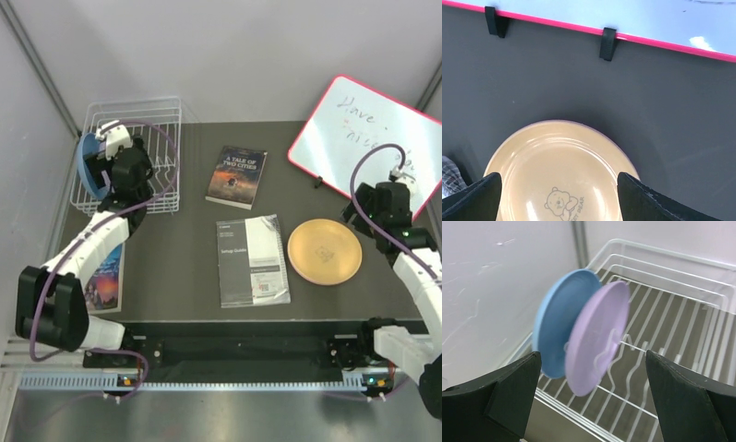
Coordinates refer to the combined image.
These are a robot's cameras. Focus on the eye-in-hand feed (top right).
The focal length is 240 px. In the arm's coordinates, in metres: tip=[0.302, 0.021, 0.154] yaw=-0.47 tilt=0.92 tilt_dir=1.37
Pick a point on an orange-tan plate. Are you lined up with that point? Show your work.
Orange-tan plate: at (565, 203)
Where the gripper would land if lowered vertically: (596, 163)
Error right in the picture ≈ -0.037 m
Error up in the picture ≈ -0.049 m
Picture right, in the arm's axes = (cos(yaw), sin(yaw)) = (cos(-0.47), sin(-0.47)) = (0.892, -0.453)
Picture up, in the arm's axes = (-sin(yaw), cos(yaw)) = (0.453, 0.892)
Move = error right * picture right + error up * picture up = -0.037 * (0.892, -0.453) + (-0.049) * (0.453, 0.892) = (-0.055, -0.027) m
New position = tip + move = (0.302, 0.021) + (-0.055, -0.027) = (0.247, -0.006) m
Distance to move = sqrt((-0.055)^2 + (-0.027)^2) = 0.061 m
Lined up (within 0.02 m)? 0.061 >= 0.02, so no
